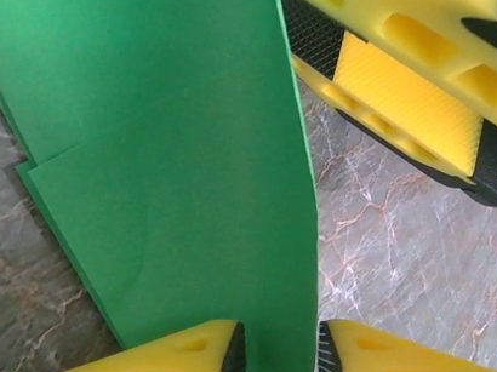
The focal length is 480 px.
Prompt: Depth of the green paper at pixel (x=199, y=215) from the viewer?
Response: 85 mm

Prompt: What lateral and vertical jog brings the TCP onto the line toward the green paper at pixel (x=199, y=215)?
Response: Left 15 mm / up 27 mm

